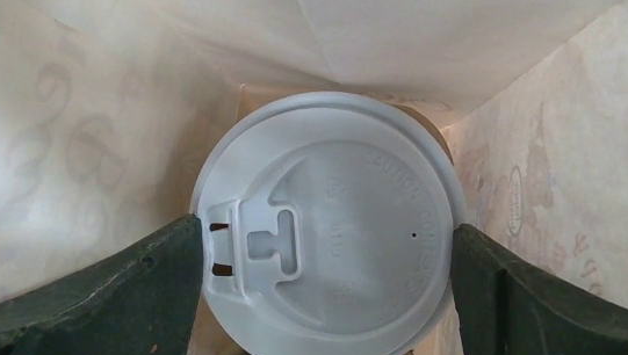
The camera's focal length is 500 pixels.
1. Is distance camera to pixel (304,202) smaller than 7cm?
no
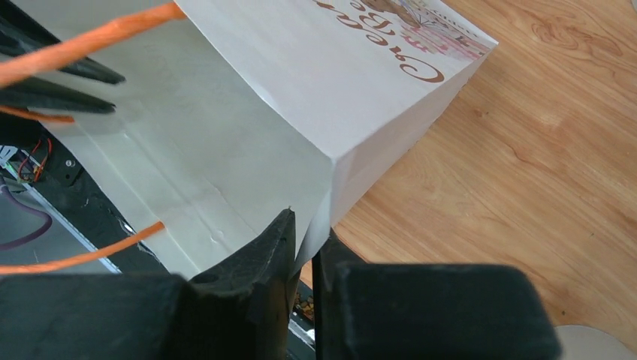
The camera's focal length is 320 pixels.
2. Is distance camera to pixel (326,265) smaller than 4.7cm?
no
